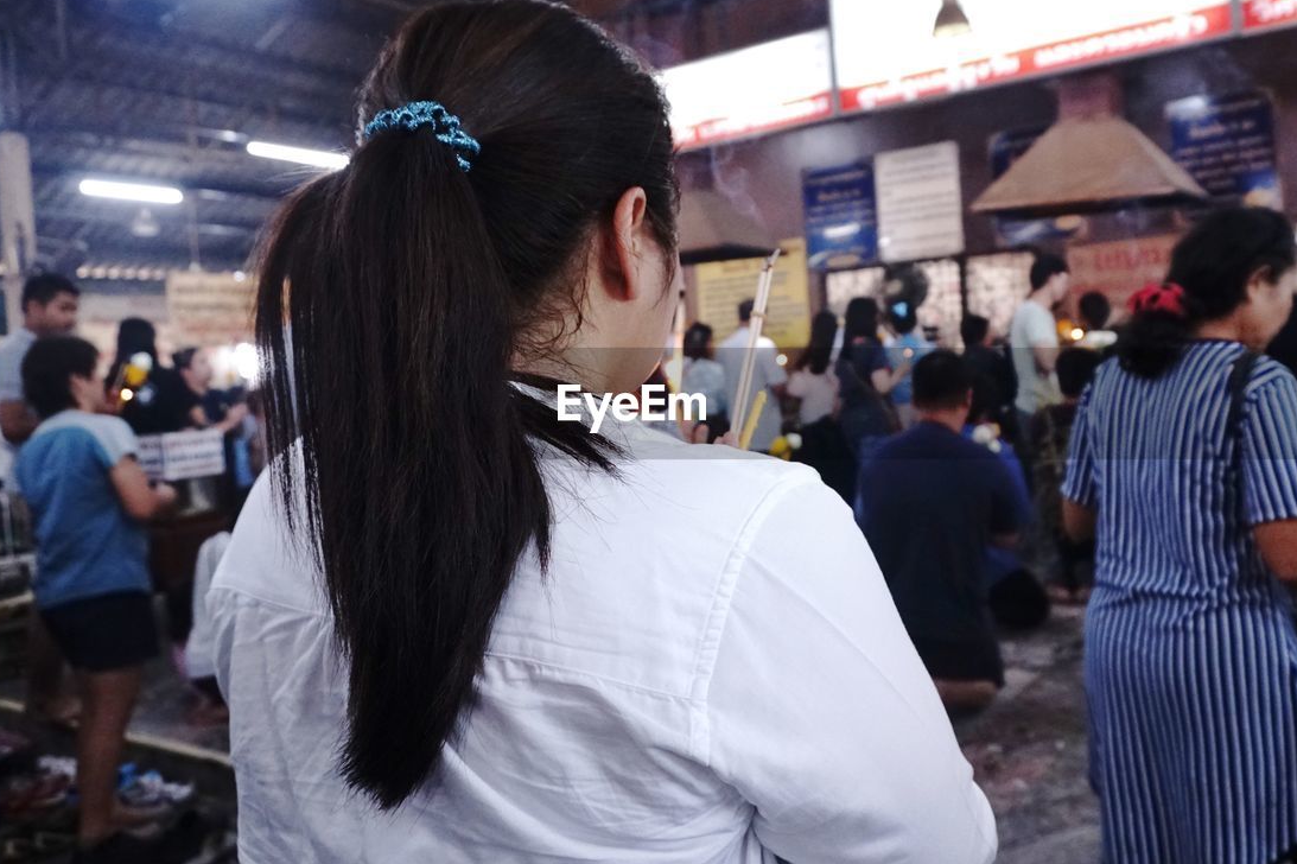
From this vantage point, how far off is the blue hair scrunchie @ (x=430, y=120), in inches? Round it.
31 inches
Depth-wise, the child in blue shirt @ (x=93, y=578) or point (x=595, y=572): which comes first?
point (x=595, y=572)
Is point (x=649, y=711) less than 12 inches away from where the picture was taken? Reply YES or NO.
NO
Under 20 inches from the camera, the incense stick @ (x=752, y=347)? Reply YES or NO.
NO
